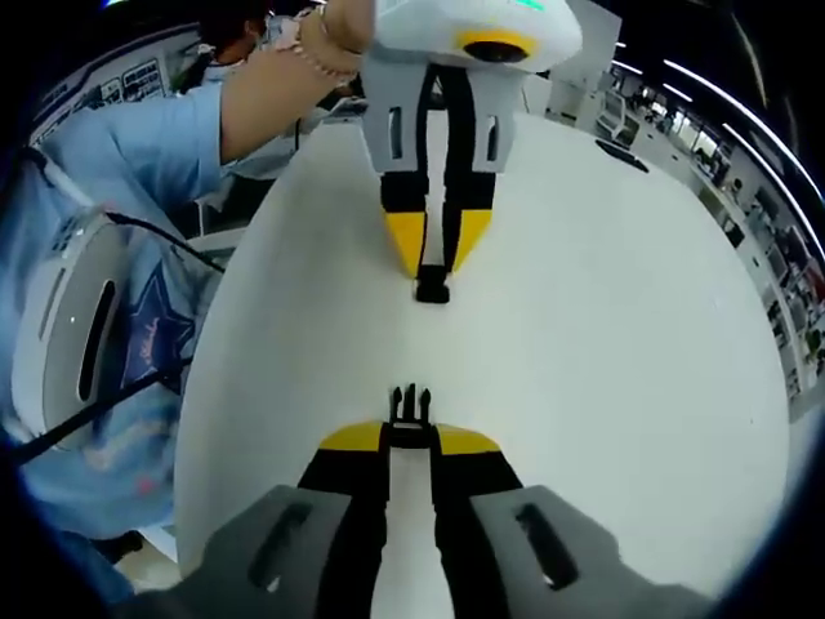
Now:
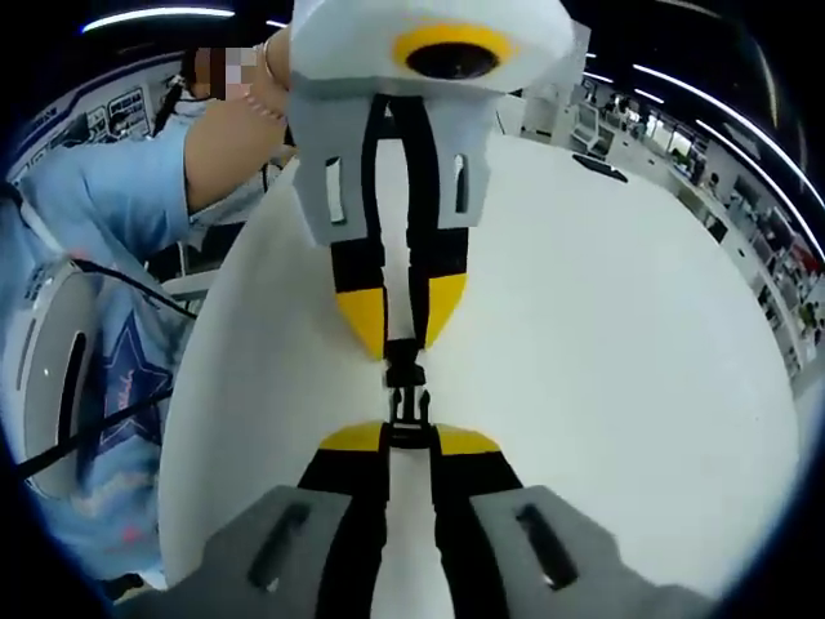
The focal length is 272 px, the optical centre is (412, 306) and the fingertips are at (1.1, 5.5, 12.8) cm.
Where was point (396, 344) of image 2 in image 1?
[427, 268]
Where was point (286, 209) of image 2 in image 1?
[329, 156]
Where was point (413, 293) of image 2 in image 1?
[445, 224]
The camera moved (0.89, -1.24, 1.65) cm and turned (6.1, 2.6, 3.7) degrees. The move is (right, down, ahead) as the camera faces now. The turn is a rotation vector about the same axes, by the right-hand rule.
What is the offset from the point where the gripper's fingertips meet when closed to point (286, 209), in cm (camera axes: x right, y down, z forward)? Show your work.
Match in image 1: (329, 156)
Lens distortion: too large to triangulate
Depth by eye ≈ 25.2 cm
Right of the camera ≈ -13.3 cm
Down from the camera ≈ -10.3 cm
From the fingertips = (right, down, depth) − fingertips = (-13.3, -10.3, 25.2) − (1.1, 5.5, 12.8) = (-14.4, -15.8, 12.4) cm
Would closing now pinch that exact spot? no
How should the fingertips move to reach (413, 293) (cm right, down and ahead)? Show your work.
Match in image 1: (445, 224)
Lens distortion: too large to triangulate
Depth by eye ≈ 14.0 cm
Right of the camera = (x − centre x) × depth / focal length = (413 − 412) × 14.0 / 272 = 0.1 cm
Down from the camera = (y − centre y) × depth / focal length = (293 − 306) × 14.0 / 272 = -0.7 cm
From the fingertips = (right, down, depth) − fingertips = (0.1, -0.7, 14.0) − (1.1, 5.5, 12.8) = (-1.0, -6.2, 1.2) cm
Would closing now pinch that exact spot? no
